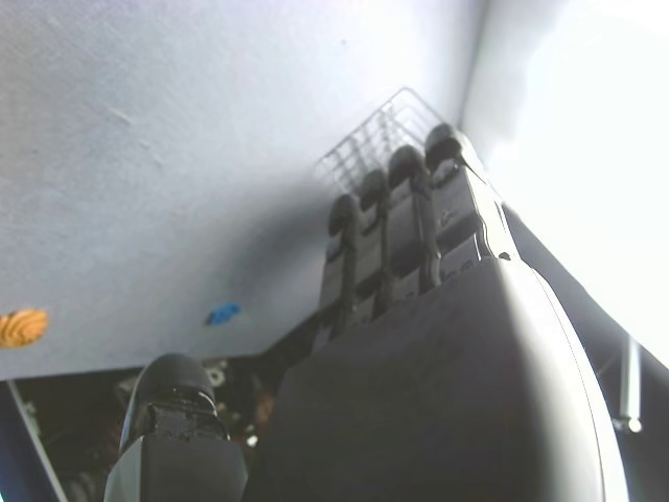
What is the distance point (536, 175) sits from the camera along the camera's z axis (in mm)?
510

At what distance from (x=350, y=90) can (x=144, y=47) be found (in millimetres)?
190

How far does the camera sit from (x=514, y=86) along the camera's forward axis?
0.433m

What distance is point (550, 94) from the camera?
40.2cm

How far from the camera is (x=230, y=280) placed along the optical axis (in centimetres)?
47.8

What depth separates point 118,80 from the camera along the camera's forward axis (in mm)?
188

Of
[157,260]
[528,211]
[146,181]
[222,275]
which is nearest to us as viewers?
[146,181]

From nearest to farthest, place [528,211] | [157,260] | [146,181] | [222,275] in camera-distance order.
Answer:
[146,181] < [157,260] < [222,275] < [528,211]

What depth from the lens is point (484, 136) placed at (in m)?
0.543

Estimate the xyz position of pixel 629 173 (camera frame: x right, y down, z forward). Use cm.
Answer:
(31.1, -10.8, 39.0)

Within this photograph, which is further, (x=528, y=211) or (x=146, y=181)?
(x=528, y=211)

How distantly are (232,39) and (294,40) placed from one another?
0.050m

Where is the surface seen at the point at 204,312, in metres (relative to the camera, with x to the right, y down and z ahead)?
(-0.223, 0.065, 0.500)

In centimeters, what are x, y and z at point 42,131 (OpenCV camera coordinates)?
(-17.0, -7.3, 18.0)

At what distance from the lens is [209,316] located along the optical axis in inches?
20.58

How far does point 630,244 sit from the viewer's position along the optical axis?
1.499ft

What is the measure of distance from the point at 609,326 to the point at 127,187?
729 mm

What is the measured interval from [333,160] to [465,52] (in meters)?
0.214

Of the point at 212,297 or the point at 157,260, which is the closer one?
the point at 157,260

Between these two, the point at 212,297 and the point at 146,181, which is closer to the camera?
the point at 146,181

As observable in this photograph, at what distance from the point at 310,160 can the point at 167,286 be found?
0.695ft

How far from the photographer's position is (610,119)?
0.365m

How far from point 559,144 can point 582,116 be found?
5.3 cm
